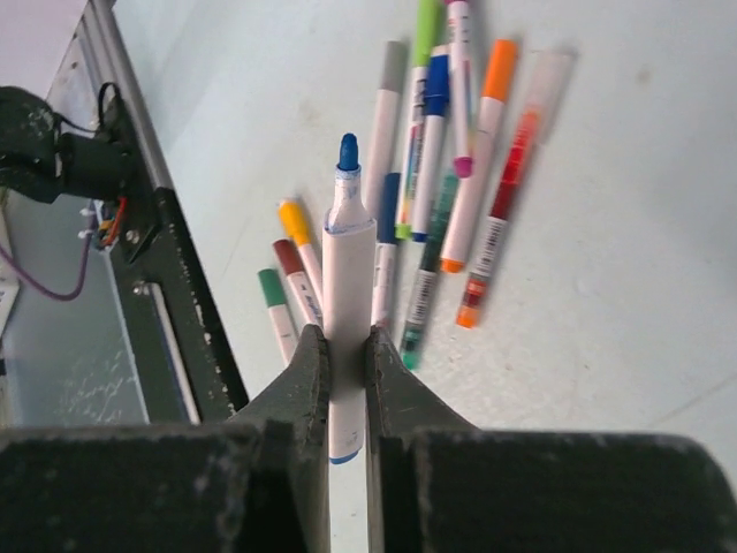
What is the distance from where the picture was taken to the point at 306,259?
1.100 feet

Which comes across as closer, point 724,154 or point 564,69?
point 724,154

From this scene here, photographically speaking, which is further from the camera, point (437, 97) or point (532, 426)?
point (437, 97)

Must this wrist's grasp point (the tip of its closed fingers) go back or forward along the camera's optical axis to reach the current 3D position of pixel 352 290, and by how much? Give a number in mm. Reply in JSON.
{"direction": "back", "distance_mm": 27}

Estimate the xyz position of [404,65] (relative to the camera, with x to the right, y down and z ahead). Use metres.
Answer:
(0.022, -0.130, 0.305)

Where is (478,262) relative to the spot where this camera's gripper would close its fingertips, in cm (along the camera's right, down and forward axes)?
(6.1, -2.5, 10.5)

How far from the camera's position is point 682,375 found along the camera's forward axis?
20.4 cm

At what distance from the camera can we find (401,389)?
0.094 m

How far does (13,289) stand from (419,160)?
73.3cm

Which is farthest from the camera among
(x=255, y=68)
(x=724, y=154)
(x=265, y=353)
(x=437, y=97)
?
(x=255, y=68)

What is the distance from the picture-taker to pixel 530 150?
249mm

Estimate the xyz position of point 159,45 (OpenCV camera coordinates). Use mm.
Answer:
(-223, -246, 518)

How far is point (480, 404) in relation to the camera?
0.846ft

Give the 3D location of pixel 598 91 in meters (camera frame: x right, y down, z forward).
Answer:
(0.107, -0.086, 0.233)

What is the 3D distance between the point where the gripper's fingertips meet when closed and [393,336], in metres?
0.148

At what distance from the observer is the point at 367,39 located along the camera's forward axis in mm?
327

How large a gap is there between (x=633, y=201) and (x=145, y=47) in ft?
1.747

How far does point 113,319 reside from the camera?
1.731 feet

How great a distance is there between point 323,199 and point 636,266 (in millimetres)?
199

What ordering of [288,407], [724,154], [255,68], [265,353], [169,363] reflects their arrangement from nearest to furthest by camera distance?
[288,407] → [724,154] → [265,353] → [255,68] → [169,363]

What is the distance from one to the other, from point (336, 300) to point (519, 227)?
0.514 ft

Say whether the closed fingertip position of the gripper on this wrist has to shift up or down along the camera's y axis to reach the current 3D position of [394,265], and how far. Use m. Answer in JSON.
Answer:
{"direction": "up", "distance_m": 0.025}

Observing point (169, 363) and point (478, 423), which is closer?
point (478, 423)

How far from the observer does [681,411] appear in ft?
0.666

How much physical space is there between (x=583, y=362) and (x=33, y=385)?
72.4 centimetres

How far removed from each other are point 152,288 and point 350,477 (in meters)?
0.283

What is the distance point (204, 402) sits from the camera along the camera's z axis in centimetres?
41.1
